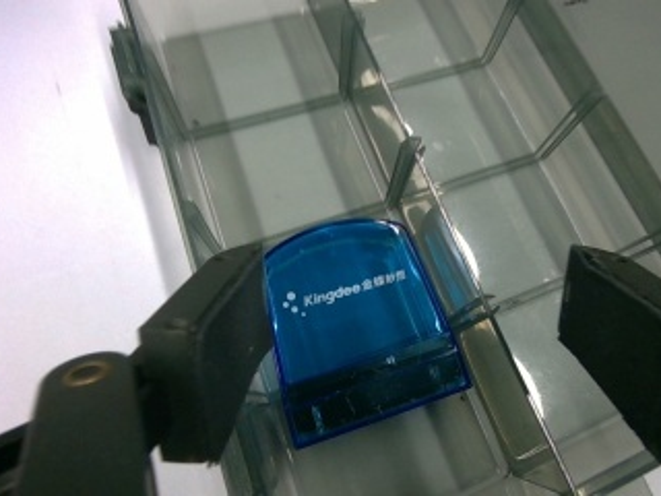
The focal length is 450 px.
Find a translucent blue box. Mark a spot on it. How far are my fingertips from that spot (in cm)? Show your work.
Where the fingertips would meet: at (412, 273), depth: about 11.2 cm
Translucent blue box: at (366, 354), depth: about 12.3 cm
Ahead = object depth - fingertip depth = 12.3 - 11.2 = 1.1 cm
Right of the fingertips: about -1.2 cm
Down from the fingertips: about 2.3 cm
Straight-line distance = sqrt(ahead^2 + right^2 + down^2) = sqrt(1.1^2 + (-1.2)^2 + 2.3^2) = 2.8 cm
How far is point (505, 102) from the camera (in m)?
0.183
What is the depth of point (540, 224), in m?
0.167
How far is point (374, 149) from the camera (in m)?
0.167
